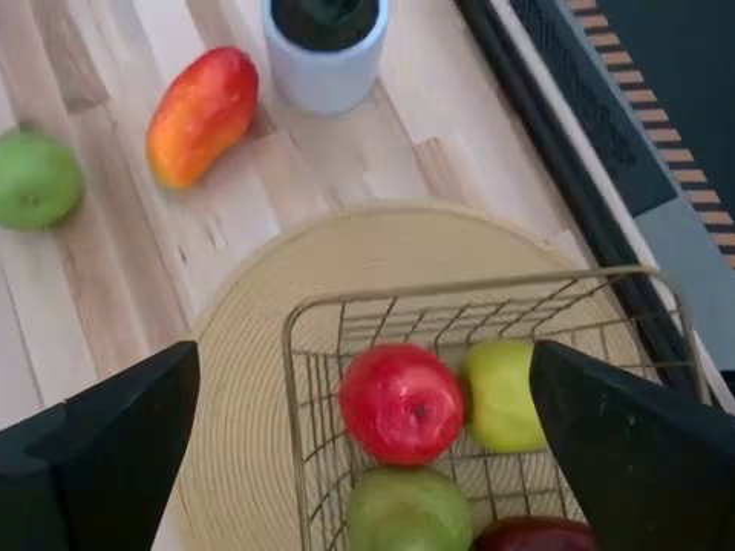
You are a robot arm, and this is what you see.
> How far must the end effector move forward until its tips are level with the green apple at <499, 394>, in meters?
Approximately 0.172 meters.
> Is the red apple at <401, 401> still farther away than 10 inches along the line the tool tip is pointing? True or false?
False.
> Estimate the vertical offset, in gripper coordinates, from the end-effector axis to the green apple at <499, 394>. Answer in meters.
0.123 meters down.
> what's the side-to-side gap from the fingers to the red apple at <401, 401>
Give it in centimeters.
3.9 centimeters to the right.
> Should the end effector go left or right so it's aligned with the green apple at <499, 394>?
Right.
